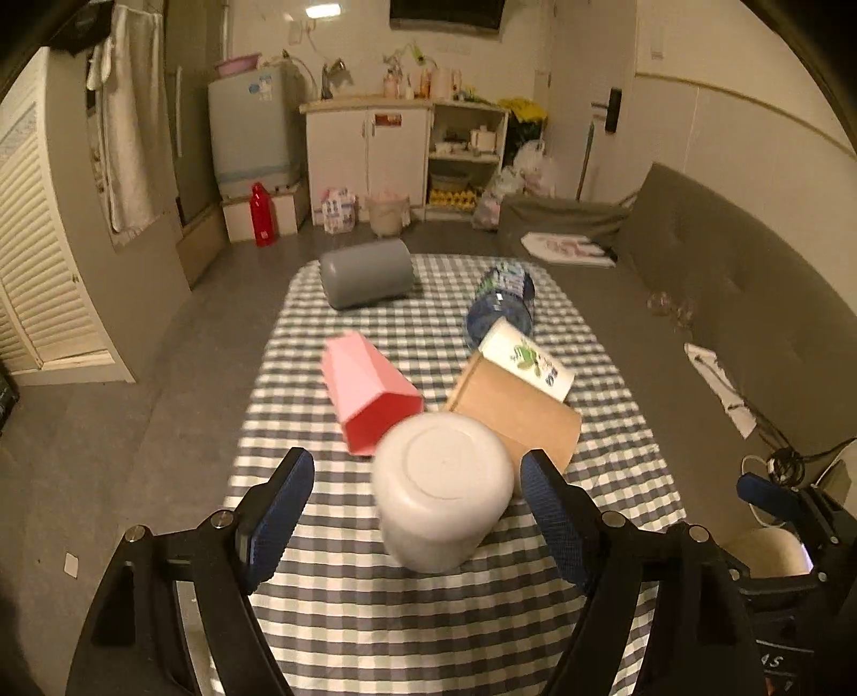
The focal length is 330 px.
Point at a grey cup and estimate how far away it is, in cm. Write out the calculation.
Location: (367, 273)
Edges: (322, 284), (412, 265)
Size in the image = sqrt((412 - 322)^2 + (284 - 265)^2) = 92 px
Physical size ≈ 10.8 cm
Depth = focal length * physical size / size in the image = 330 * 10.8 / 92 = 38.7 cm
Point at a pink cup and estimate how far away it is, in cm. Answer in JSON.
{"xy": [370, 393], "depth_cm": 21.6}
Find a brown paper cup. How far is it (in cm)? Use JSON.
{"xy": [516, 412], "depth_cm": 19.3}
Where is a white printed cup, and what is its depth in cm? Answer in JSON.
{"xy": [527, 364], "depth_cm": 25.2}
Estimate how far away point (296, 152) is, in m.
1.54
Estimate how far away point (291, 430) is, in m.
0.26
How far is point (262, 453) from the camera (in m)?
0.24
